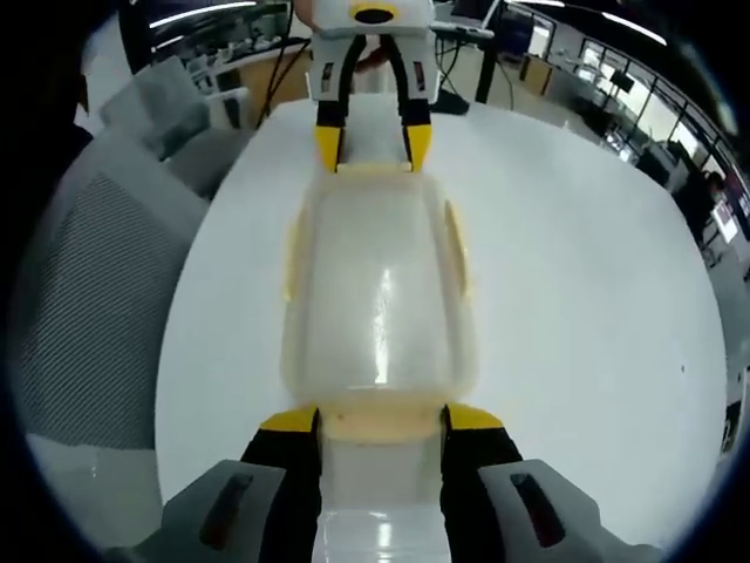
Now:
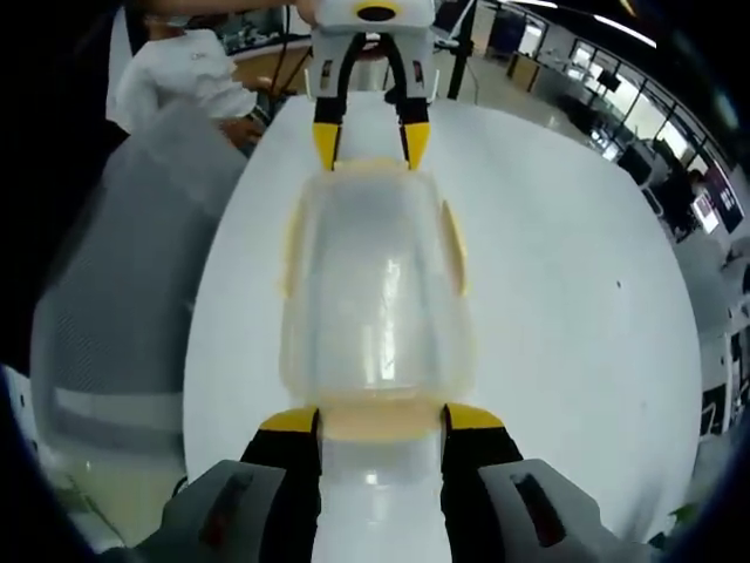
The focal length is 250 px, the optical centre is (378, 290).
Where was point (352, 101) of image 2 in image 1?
[355, 104]
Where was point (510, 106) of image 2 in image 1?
[526, 110]
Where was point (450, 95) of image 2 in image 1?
[478, 99]
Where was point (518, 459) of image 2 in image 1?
on the gripper
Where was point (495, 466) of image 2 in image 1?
on the gripper
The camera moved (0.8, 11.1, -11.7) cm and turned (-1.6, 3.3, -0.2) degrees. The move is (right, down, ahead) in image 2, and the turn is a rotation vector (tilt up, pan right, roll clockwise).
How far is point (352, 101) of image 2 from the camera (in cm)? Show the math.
Same point in image 1: (355, 104)
Lens distortion: too large to triangulate
Estimated depth ≈ 41.3 cm
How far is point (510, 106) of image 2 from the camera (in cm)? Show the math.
Same point in image 1: (526, 110)
Lens distortion: too large to triangulate
Estimated depth ≈ 221.9 cm
